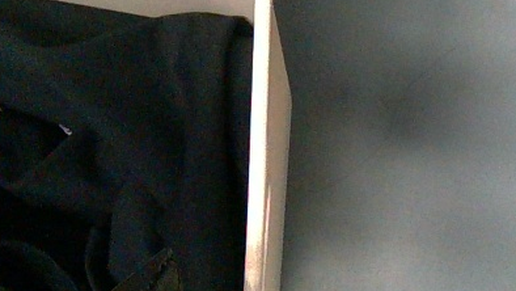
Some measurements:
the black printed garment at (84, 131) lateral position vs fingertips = left 14 centimeters
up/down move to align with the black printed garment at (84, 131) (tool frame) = down 6 centimeters
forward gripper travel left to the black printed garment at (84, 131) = 15 centimeters
